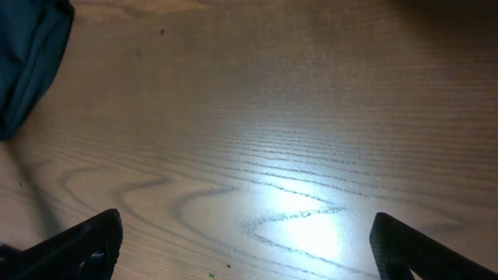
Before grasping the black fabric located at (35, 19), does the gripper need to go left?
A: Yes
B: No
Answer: A
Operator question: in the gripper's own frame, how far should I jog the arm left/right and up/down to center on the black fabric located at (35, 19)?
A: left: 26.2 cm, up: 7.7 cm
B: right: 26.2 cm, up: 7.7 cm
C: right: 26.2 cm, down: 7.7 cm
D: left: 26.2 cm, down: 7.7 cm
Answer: A
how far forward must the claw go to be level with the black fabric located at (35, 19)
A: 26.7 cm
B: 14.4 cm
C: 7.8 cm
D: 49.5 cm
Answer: A
